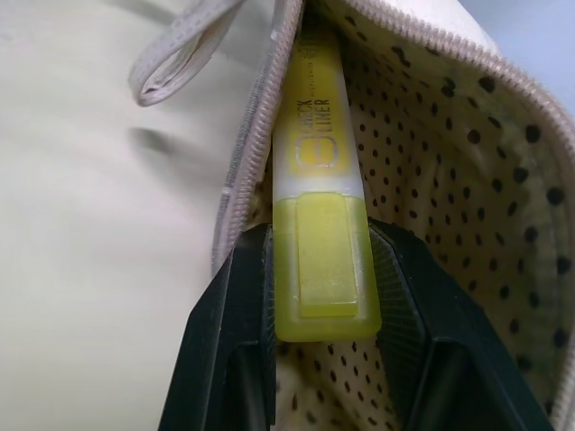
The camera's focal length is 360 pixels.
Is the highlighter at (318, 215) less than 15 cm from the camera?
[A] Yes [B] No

A

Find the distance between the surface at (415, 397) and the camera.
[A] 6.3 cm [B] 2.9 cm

A

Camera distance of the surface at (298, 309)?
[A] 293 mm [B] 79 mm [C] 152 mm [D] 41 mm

B

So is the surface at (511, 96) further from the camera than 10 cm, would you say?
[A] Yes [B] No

B

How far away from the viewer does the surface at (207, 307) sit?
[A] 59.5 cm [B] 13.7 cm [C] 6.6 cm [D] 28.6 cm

C

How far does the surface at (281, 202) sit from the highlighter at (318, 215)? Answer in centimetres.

1.1 cm

